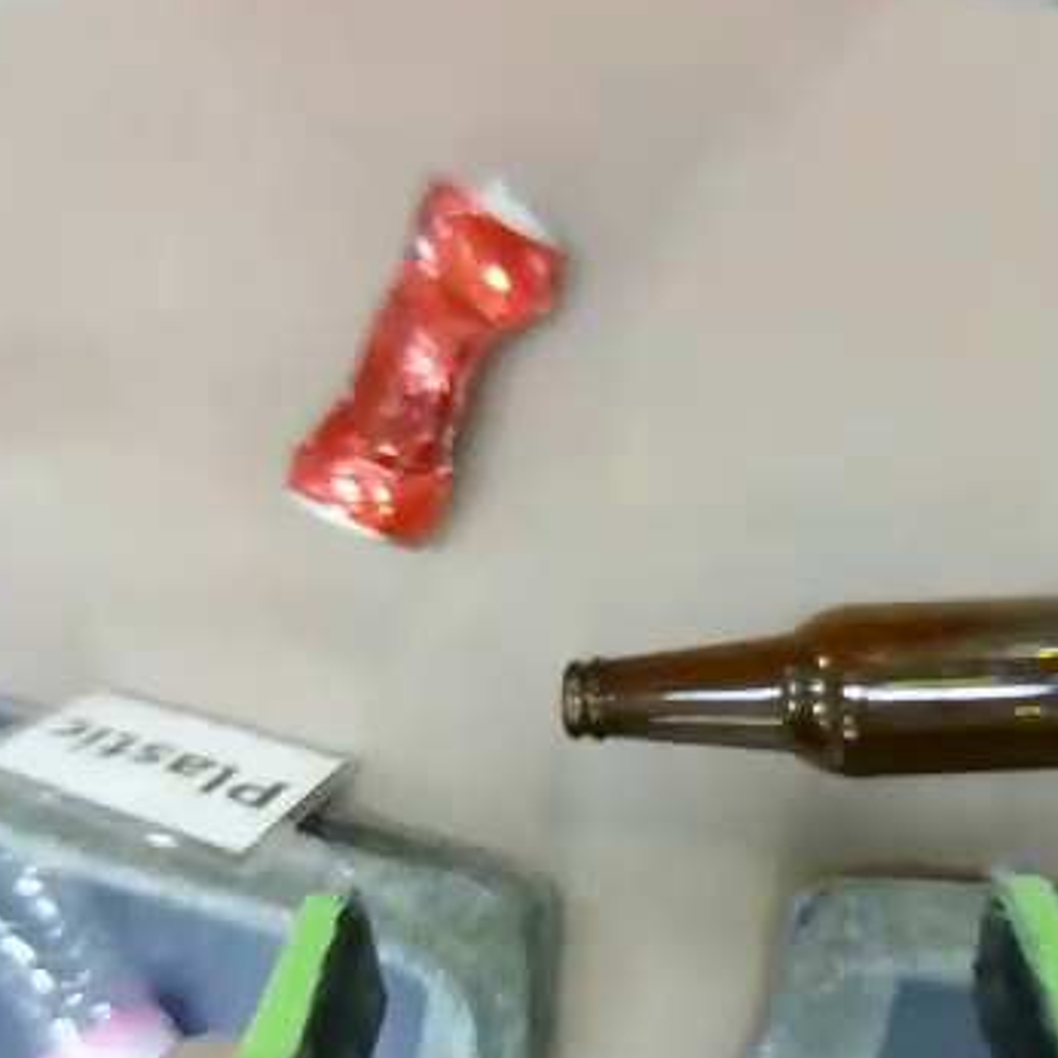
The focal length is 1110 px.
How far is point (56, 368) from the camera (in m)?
0.41
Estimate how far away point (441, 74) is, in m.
0.40
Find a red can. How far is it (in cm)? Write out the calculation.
Pixel: (481, 264)
Edge pixels: (350, 527), (514, 199)
Size in the image = sqrt((514 - 350)^2 + (527 - 199)^2) = 367 px
Actual size: about 12.2 cm
Distance from the camera = focal length * actual size / size in the image = 1110 * 12.2 / 367 = 36.9 cm
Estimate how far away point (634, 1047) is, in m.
0.37
